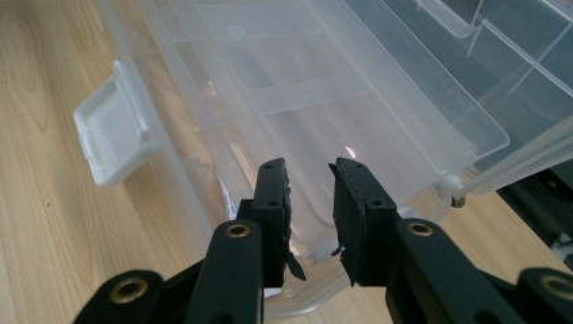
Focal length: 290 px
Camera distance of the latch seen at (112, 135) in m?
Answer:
0.197 m.
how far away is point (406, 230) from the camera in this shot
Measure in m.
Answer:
0.068 m.
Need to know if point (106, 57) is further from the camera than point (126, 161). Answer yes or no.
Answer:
Yes.
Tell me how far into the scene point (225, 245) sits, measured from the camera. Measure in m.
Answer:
0.064 m.
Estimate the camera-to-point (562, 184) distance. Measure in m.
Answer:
1.626 m.
